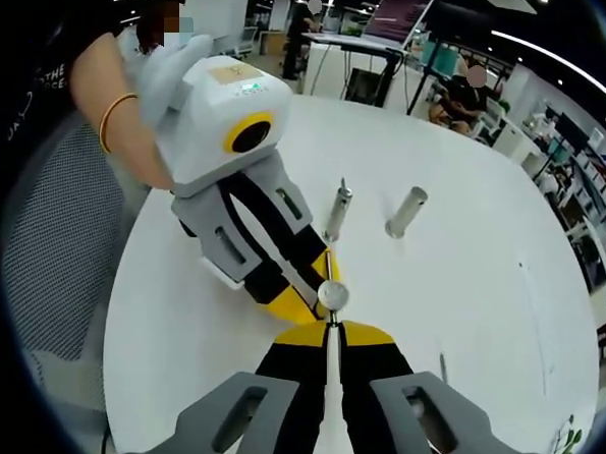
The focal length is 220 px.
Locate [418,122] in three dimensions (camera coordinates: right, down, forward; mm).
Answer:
(312, -292, 488)

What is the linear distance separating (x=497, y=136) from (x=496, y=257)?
3471mm

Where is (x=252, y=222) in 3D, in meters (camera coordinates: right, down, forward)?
(-0.054, -0.005, 0.227)

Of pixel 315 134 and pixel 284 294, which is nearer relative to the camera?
pixel 284 294

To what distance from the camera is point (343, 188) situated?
17.9 cm

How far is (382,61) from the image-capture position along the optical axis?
139.4cm

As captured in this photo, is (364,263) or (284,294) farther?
(364,263)

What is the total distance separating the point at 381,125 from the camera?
42.0 centimetres

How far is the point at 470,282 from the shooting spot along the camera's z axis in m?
0.20

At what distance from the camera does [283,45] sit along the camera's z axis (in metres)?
3.21

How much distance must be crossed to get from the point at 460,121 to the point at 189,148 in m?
2.33

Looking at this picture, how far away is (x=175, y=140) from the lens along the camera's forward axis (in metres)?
0.08

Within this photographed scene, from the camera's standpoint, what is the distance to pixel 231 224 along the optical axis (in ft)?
0.41

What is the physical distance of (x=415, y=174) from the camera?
1.050 ft

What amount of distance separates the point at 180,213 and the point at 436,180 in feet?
1.24

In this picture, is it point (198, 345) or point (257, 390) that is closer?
point (257, 390)

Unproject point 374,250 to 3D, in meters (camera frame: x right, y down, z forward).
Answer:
(0.076, 0.026, 0.221)

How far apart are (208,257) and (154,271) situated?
0.12 m

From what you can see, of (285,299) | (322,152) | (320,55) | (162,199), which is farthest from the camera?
(320,55)

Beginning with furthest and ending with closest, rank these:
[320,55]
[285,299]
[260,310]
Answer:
[320,55]
[260,310]
[285,299]

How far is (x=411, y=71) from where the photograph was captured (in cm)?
134.3

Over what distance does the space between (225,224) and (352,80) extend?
86.70 inches

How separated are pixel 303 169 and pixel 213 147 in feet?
0.69
